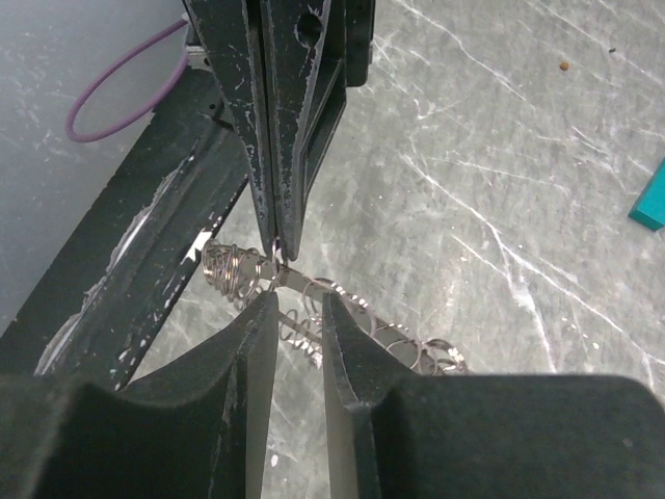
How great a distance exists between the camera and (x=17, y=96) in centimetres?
46.0

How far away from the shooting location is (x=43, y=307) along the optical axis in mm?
378

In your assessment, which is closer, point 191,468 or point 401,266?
point 191,468

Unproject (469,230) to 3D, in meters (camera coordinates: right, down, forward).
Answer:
(0.118, -0.017, 0.396)

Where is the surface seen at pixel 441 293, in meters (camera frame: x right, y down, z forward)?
(0.089, 0.037, 0.378)

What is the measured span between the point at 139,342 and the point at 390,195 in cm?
25.0

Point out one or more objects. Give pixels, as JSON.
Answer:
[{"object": "keyring", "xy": [315, 285]}]

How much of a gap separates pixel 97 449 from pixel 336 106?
0.584 ft

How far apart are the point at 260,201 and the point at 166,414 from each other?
123 millimetres

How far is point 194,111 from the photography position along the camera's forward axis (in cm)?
44.2

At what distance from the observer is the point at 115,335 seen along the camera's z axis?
1.217 ft

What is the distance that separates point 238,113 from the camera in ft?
0.483

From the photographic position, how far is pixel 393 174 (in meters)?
0.418

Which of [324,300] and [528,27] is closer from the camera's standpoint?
[324,300]

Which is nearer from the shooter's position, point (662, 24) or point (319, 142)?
point (319, 142)

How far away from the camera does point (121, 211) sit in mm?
407

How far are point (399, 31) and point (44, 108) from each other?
380 millimetres

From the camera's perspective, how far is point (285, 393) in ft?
1.160
